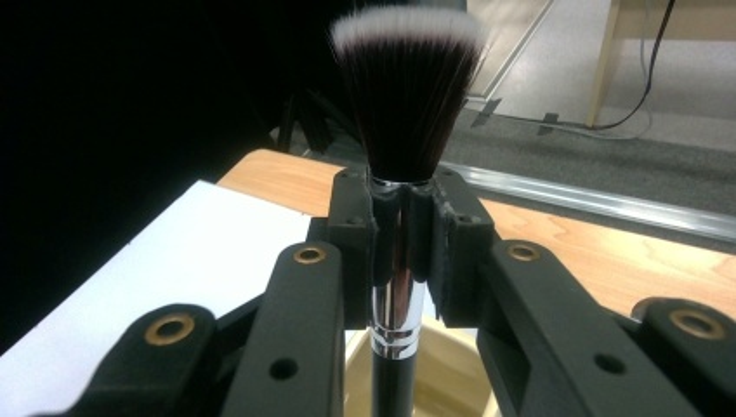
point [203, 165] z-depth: 1055 mm
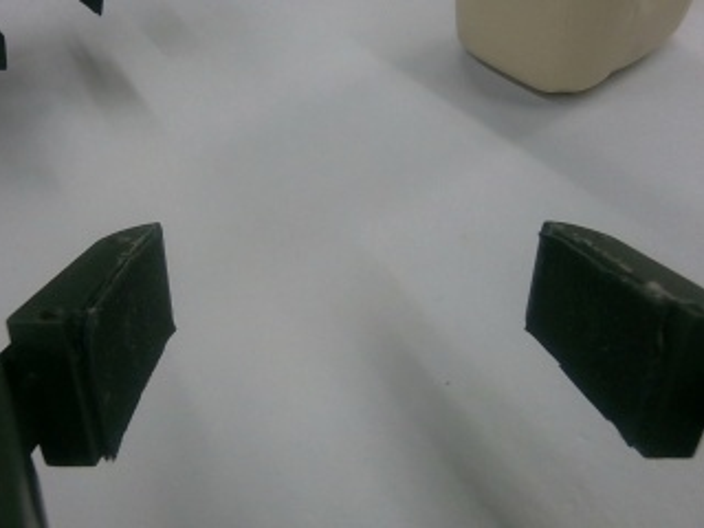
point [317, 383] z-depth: 164 mm
